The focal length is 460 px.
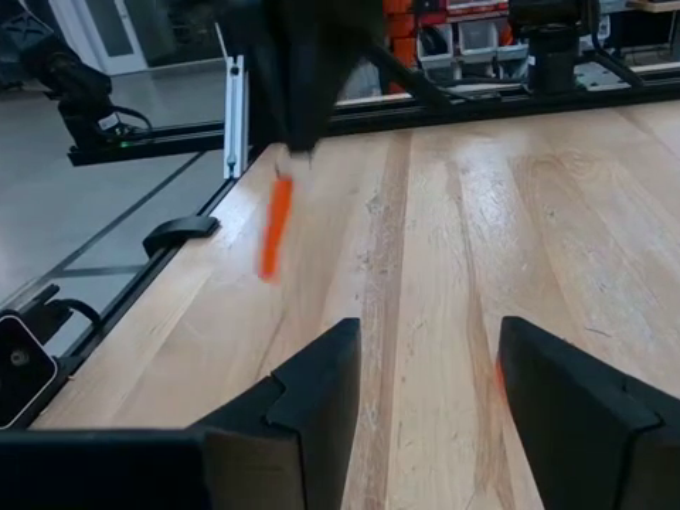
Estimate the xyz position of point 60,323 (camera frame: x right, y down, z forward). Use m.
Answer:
(-0.161, 0.040, 0.281)

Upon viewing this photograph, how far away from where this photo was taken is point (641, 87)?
493 millimetres

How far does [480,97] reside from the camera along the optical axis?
54.4 cm

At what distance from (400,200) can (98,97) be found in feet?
1.472

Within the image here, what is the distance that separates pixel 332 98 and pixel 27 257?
2458 mm

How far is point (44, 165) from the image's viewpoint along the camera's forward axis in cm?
357.1

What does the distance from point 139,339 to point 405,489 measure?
190 millimetres

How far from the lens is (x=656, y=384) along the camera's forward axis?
0.610 feet

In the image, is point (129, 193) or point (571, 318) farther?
point (129, 193)

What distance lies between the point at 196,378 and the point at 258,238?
0.150 m

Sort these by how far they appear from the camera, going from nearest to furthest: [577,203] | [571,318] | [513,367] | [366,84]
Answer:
[513,367]
[571,318]
[577,203]
[366,84]

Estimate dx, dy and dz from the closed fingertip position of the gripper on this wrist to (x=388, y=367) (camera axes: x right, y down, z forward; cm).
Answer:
(0.4, 3.7, 12.0)

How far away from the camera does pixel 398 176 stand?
17.15 inches

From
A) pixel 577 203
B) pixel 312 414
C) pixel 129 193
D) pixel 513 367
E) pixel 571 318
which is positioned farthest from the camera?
pixel 129 193

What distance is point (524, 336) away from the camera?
0.292ft

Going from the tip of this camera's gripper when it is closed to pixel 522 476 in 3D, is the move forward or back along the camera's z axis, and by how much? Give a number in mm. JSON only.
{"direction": "forward", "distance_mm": 58}

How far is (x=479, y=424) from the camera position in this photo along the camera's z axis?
189 mm

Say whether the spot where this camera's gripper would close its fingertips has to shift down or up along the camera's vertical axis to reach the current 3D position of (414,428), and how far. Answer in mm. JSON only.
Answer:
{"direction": "down", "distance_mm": 55}

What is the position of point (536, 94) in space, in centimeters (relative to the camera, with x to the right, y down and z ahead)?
(23.1, -18.9, 52.1)

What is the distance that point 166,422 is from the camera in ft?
0.739

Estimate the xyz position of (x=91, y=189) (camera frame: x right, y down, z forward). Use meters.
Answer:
(-1.499, -0.399, 2.932)

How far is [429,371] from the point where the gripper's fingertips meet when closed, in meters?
0.120

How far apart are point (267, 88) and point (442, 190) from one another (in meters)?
0.202

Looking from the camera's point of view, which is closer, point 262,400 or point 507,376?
point 262,400

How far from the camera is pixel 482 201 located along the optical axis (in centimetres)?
36.0

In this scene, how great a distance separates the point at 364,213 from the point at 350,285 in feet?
0.333

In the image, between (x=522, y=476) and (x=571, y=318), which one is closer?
(x=522, y=476)
